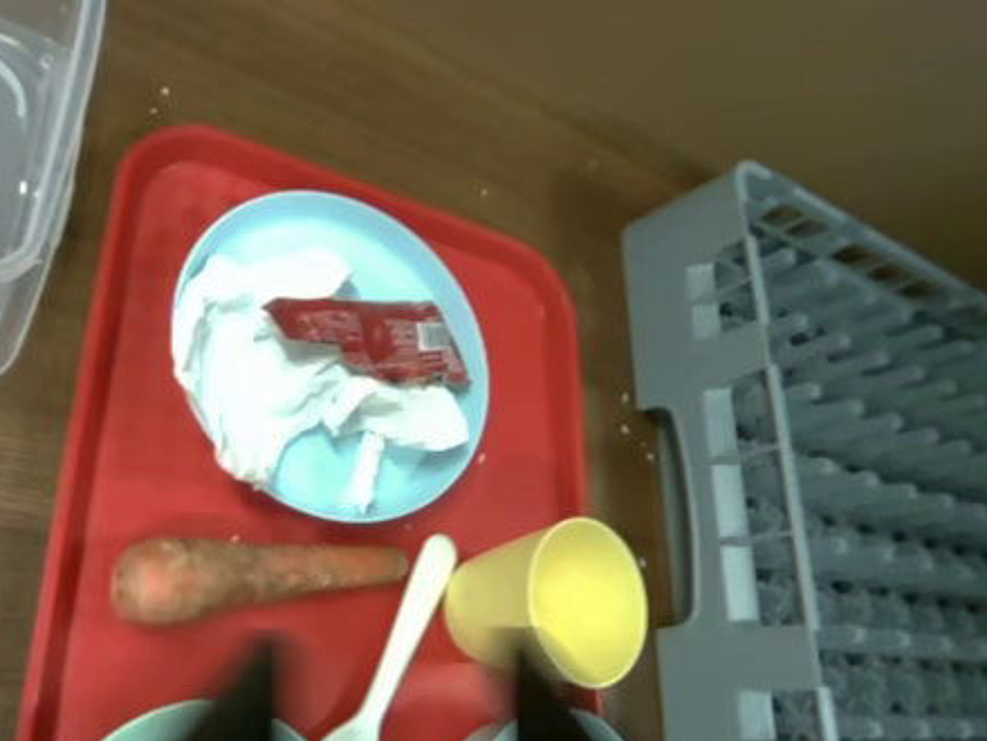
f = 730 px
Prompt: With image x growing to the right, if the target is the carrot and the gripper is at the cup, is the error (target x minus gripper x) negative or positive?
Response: negative

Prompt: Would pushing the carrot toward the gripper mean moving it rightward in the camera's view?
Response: yes

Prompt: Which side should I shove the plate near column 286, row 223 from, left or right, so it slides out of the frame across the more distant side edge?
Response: left

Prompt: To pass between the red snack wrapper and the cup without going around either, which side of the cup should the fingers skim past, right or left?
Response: left

